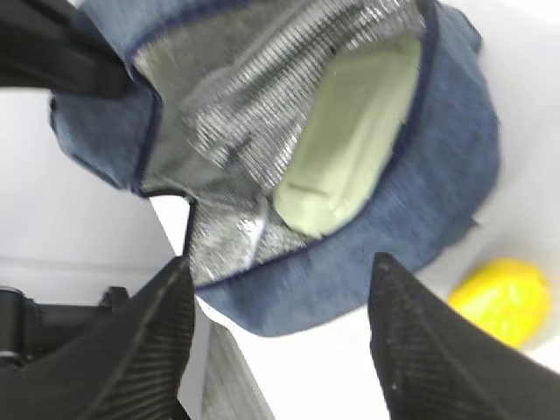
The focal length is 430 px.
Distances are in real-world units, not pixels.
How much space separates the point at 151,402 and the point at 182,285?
28mm

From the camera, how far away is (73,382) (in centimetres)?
6.5

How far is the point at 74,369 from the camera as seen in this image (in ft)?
0.23

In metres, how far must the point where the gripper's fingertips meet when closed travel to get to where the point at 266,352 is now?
0.37

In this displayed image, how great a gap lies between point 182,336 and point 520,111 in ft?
0.90

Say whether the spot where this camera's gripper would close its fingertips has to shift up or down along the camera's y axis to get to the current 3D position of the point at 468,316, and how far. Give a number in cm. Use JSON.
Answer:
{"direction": "down", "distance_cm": 4.8}

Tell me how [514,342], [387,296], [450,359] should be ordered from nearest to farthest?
[450,359] < [387,296] < [514,342]

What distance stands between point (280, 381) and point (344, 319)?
0.11 meters

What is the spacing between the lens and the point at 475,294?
26.0 cm

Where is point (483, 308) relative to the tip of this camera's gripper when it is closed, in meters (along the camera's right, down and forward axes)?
(0.120, 0.042, 0.133)

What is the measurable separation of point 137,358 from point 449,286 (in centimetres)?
27.1

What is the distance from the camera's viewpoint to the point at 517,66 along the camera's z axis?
30.2 centimetres

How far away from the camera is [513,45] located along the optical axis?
1.015ft

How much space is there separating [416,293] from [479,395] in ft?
0.12

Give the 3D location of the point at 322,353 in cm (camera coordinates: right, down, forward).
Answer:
(3.7, 14.4, 39.1)

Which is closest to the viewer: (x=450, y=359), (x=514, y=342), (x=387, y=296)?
(x=450, y=359)

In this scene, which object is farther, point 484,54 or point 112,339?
point 484,54

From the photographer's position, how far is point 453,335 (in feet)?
0.26

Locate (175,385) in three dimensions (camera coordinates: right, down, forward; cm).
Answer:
(-2.6, 4.6, 10.4)

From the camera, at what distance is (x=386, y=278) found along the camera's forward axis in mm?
103

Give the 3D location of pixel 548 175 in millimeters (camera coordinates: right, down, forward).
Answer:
(167, -12, 272)

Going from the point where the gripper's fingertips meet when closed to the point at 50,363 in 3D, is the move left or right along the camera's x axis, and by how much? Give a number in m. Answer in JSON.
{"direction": "left", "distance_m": 0.038}

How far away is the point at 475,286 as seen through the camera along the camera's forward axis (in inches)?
10.36

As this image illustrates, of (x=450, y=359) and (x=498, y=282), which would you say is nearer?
(x=450, y=359)

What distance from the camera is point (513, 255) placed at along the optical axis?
0.28 m

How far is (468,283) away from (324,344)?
165 millimetres

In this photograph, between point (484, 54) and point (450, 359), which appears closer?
point (450, 359)
